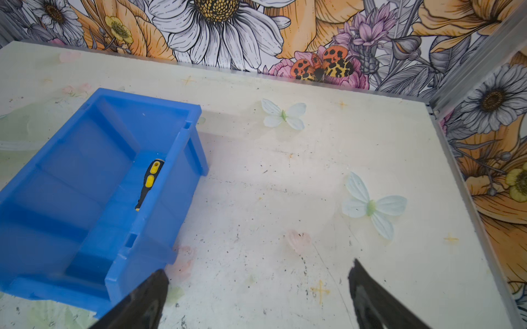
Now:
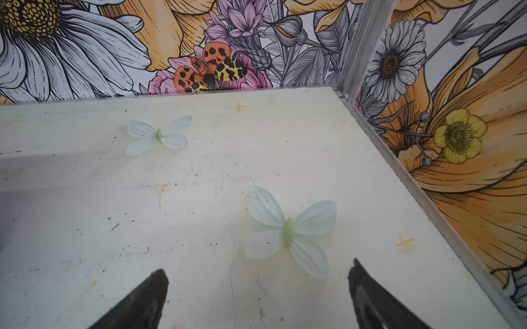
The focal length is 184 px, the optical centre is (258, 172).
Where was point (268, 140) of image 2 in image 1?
[362, 139]
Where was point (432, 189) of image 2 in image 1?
[486, 214]
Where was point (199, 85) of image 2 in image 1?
[308, 76]
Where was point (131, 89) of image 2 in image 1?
[257, 68]
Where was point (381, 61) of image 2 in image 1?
[485, 93]
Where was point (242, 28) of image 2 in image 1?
[365, 38]
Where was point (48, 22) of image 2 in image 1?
[226, 13]
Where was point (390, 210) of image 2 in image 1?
[446, 216]
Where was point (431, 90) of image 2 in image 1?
[521, 136]
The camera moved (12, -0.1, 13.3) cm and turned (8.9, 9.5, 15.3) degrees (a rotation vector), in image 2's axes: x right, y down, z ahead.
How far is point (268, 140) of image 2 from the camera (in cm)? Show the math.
Same point in image 1: (362, 139)
Lens distortion: small
With the camera's turn undone = (362, 139) rotated by (-8.9, -9.5, -15.3) degrees = (316, 149)
Parallax in x = 316 − 268 = 48 px
Pixels from centre = 316 − 258 = 58 px
Depth = (focal length × move right − pixels from centre × move ahead) / parallax = (184 × 12 − 58 × 13.3) / 48 = (2208 − 771.4) / 48 = 1436.6 / 48 = 29.9 cm
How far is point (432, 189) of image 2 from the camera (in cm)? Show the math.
Same point in image 1: (486, 214)
Lens distortion: small
With the camera's turn undone = (486, 214) rotated by (-8.9, -9.5, -15.3) degrees = (431, 185)
Parallax in y = 185 − 189 = -4 px, too small to triangulate
Estimated depth ≈ 28.5 cm
